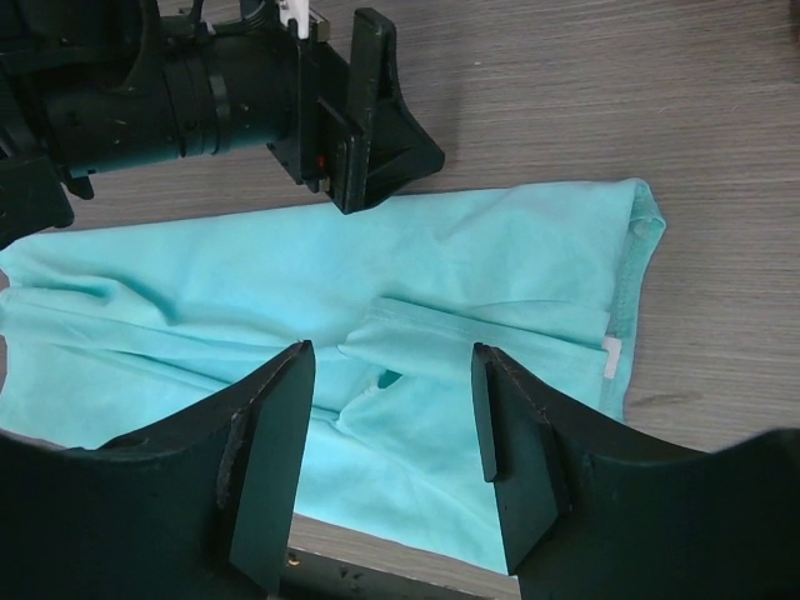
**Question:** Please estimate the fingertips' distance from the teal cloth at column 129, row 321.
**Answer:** 374 mm away.

